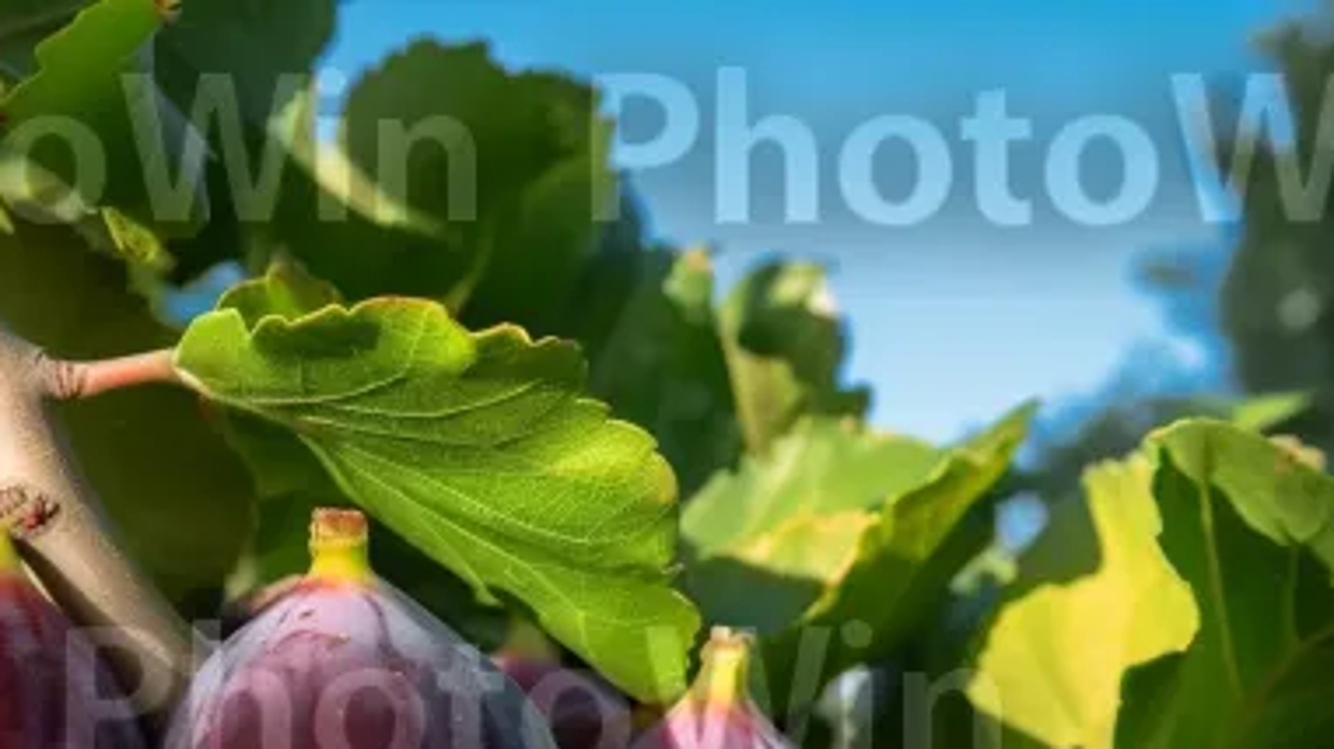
1. Need depth of the green leaf @ (477, 463) from the camera.
36.0 cm
2. Quick one: depth of the point at (351, 337)?
34.4 cm
3. Determine the distance from the point at (351, 337) to the green leaf @ (477, 463).
2.5 cm
4. The point at (281, 71) is how far from the point at (614, 463)?
13.0 cm
